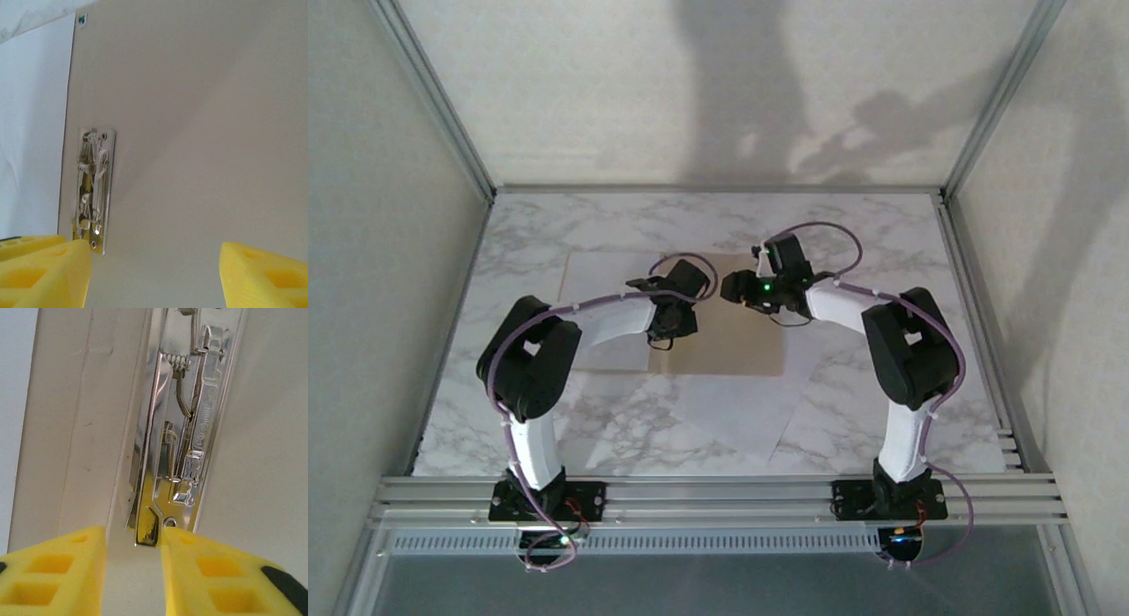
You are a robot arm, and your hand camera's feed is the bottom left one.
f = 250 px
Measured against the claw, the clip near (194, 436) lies right.
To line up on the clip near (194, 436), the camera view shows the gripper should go up.
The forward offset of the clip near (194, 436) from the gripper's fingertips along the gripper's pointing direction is 2 cm.
